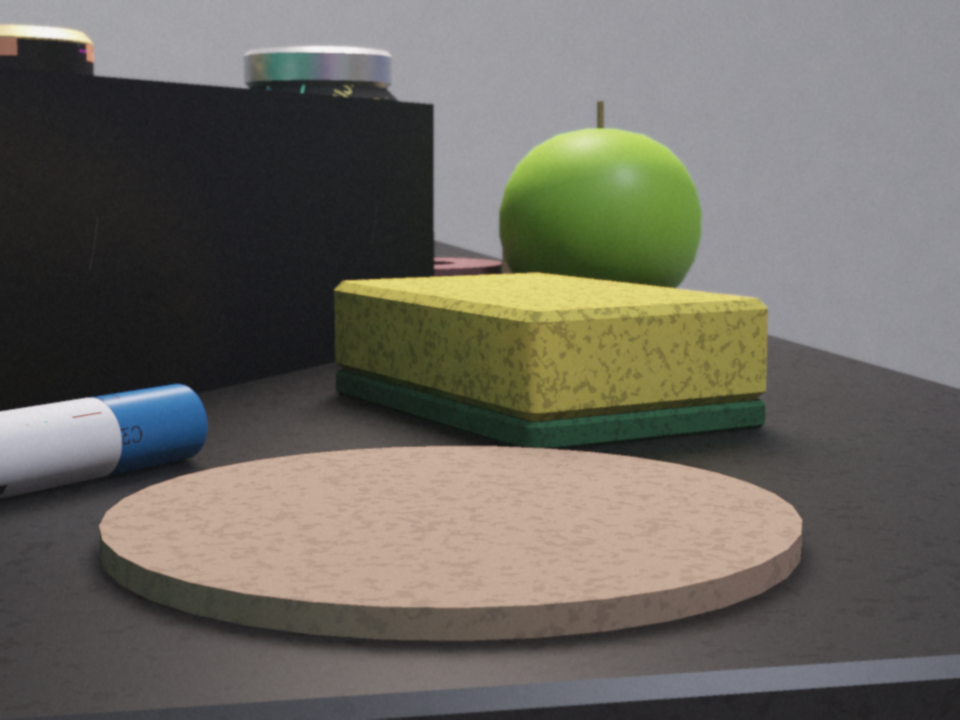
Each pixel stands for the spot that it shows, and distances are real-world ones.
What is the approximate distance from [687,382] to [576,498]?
0.266 ft

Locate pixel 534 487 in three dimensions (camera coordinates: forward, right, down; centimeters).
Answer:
(24.4, 0.9, 2.1)

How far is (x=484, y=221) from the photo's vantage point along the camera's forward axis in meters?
3.39

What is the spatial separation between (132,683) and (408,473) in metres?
0.10

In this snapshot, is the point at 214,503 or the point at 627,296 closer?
the point at 214,503

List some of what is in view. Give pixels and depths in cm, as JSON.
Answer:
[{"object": "sponge", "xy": [553, 357], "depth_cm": 29.3}]

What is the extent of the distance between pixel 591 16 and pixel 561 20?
0.09 m

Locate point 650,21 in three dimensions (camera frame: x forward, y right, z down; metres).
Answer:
(3.578, 0.402, -0.799)

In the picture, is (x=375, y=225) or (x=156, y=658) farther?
(x=375, y=225)

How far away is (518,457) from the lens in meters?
0.27

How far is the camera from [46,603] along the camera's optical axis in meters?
0.19

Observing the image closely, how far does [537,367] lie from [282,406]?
0.08 metres

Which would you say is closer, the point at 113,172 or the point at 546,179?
the point at 113,172

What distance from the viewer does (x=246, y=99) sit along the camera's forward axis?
384 mm

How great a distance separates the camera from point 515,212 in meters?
0.54

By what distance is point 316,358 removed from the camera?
1.387 feet

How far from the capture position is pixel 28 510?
9.67 inches

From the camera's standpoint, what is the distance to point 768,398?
364 mm
